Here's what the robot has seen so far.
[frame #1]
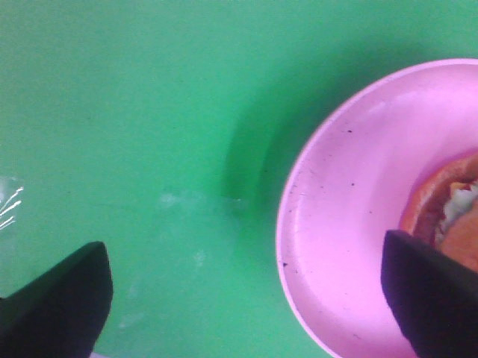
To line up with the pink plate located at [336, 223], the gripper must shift right.
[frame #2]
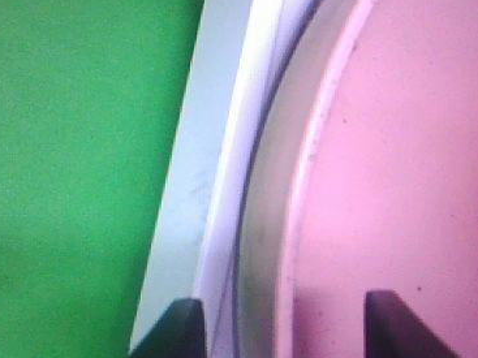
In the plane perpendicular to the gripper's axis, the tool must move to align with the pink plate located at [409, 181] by 3.9 centimeters to the right and 0.2 centimeters up.
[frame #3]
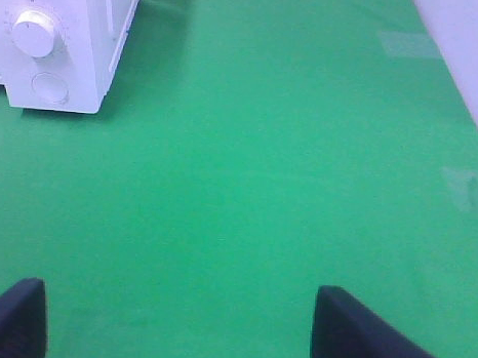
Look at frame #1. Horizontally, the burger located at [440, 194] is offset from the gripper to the right.
